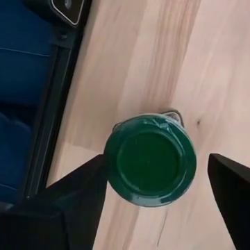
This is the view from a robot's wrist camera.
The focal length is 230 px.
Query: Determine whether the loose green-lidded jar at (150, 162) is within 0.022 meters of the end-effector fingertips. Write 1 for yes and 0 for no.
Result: 1
